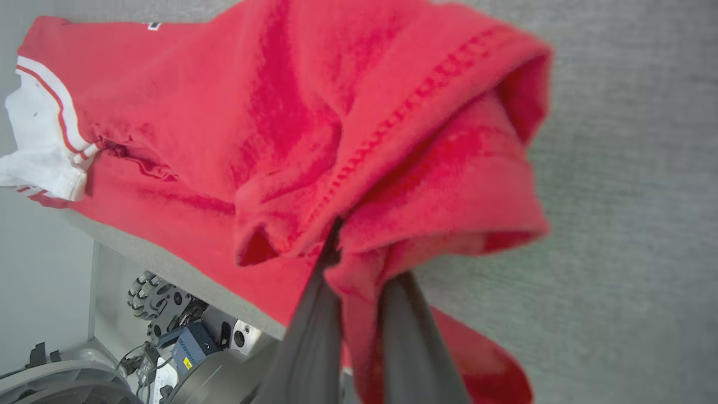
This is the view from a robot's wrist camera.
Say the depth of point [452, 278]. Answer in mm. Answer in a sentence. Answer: Relative to the camera, point [452, 278] sits at a depth of 123 mm.
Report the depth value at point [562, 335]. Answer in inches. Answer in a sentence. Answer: The distance from the camera to point [562, 335] is 4 in.
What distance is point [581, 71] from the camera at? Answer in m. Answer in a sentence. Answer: The depth of point [581, 71] is 0.09 m.
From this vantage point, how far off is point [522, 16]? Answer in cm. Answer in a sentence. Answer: The range from the camera to point [522, 16] is 10 cm.
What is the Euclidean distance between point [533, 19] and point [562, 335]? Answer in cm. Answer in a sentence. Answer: The vector from point [533, 19] to point [562, 335] has a length of 12 cm.
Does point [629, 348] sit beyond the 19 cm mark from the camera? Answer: no
